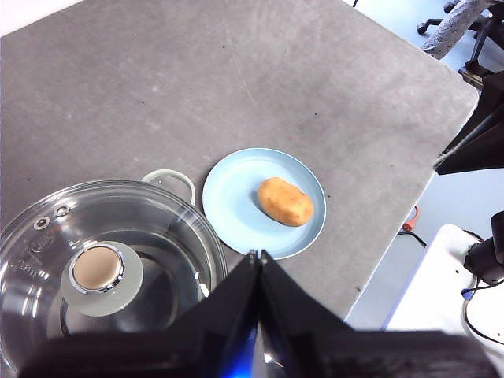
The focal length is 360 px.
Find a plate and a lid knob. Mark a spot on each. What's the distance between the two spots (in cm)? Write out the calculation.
Plate: at (231, 206), depth ≈ 57.7 cm
Lid knob: at (97, 271), depth ≈ 31.9 cm
Difference in the image plane ≈ 11.0 cm
Depth difference = 57.7 - 31.9 = 25.8 cm
Total distance = sqrt(difference in the image plane^2 + depth difference^2) = sqrt(11.0^2 + 25.8^2) = 28.0 cm
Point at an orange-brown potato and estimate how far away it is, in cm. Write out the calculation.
Location: (284, 202)
Opposite edges: (258, 188), (310, 216)
Size in the image = sqrt((310 - 258)^2 + (216 - 188)^2) = 59 px
Real size ≈ 9.5 cm
Depth = focal length * real size / size in the image = 360 * 9.5 / 59 = 58.0 cm
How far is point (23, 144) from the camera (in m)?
0.573
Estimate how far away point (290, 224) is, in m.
0.563
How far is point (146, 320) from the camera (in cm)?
41.5
